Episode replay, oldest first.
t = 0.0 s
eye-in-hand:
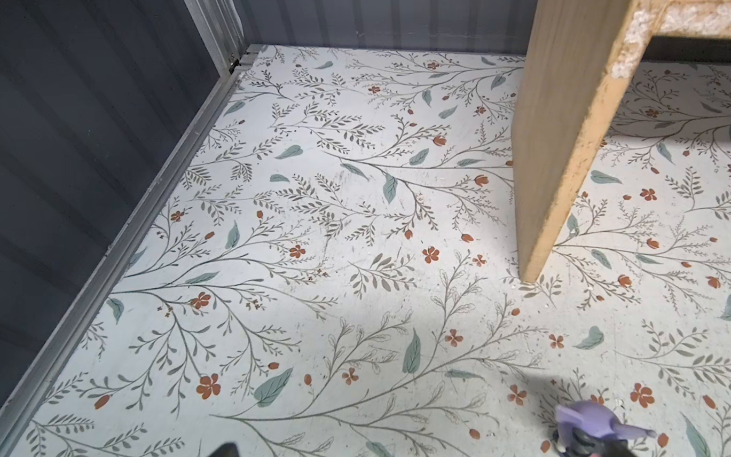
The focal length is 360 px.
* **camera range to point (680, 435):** 8.4 in
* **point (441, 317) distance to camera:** 11.6 in
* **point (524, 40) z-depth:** 20.6 in
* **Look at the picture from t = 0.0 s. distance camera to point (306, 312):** 12.5 in
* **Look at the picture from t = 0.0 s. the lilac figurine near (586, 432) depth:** 7.3 in
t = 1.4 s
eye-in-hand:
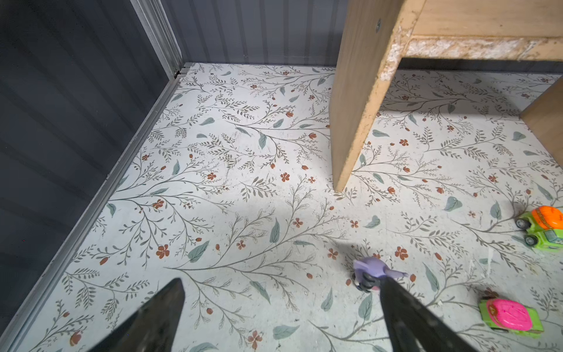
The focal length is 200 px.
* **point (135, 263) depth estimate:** 10.7 in
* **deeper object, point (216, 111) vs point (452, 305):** Point (216, 111)
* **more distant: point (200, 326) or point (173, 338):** Point (200, 326)
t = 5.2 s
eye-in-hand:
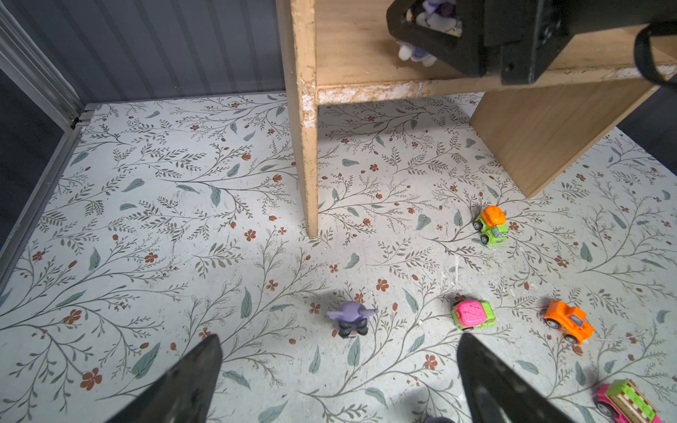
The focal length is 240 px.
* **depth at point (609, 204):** 16.6 in
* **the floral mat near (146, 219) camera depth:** 13.6 in
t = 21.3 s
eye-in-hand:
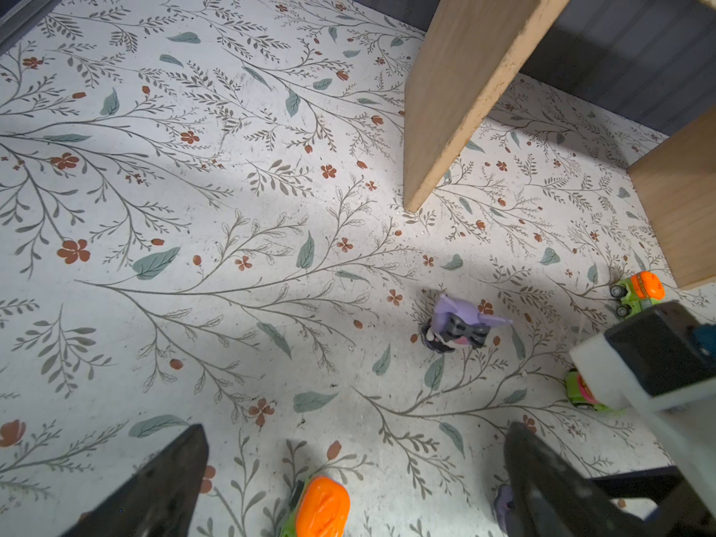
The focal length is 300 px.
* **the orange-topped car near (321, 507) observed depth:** 6.2 in
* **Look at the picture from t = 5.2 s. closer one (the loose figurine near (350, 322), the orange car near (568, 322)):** The loose figurine
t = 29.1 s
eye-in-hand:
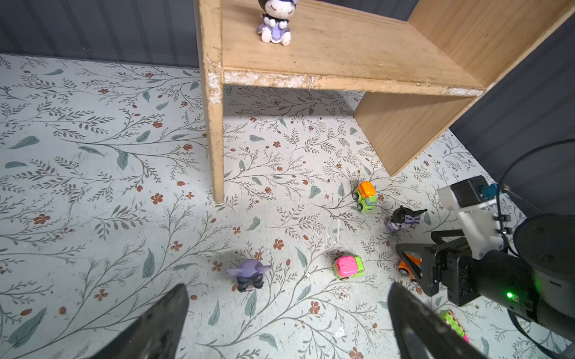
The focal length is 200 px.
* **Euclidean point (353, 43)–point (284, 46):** 4.3 in
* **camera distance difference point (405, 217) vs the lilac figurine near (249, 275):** 4.9 in
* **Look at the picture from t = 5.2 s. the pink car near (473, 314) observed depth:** 10.8 in
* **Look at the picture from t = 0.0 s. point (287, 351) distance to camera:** 11.8 in
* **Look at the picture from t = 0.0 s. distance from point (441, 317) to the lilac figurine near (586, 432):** 5.2 in
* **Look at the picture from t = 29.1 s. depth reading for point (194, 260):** 10.9 in
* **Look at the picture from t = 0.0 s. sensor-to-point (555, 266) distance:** 12.0 in
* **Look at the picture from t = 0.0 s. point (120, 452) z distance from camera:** 10.9 in
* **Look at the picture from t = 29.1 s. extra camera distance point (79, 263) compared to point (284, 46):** 1.5 in
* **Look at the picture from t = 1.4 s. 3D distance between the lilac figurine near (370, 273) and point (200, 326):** 8.0 in
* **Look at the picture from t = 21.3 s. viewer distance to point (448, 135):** 9.5 in
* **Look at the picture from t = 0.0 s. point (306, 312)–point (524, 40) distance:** 19.0 in
